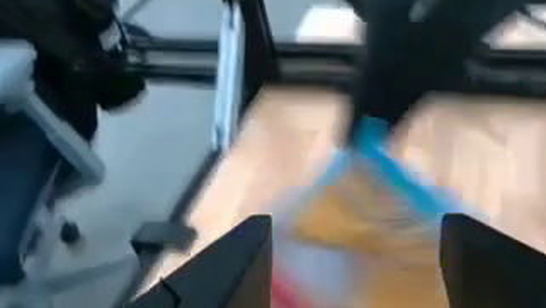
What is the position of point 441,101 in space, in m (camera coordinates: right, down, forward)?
(0.179, -0.056, 0.575)

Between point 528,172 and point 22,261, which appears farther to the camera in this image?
point 22,261

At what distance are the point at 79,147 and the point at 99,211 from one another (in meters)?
0.65

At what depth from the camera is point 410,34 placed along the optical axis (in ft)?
0.41

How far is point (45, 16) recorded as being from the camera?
0.69 m

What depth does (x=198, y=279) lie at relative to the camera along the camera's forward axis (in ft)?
0.25

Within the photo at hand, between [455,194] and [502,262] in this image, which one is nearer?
[502,262]

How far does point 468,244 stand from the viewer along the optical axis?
0.09m

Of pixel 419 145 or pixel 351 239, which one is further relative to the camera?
pixel 419 145

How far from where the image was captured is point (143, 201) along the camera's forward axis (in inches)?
68.79

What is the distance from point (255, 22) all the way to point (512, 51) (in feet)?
0.92

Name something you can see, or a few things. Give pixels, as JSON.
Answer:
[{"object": "packet", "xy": [354, 278]}]

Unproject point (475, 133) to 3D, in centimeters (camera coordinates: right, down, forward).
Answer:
(19.9, -2.0, 52.9)

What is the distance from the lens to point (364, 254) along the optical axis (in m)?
0.14

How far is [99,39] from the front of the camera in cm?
73.4

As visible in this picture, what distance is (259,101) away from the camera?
2.108ft

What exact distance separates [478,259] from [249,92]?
577 millimetres

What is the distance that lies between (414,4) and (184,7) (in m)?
2.74
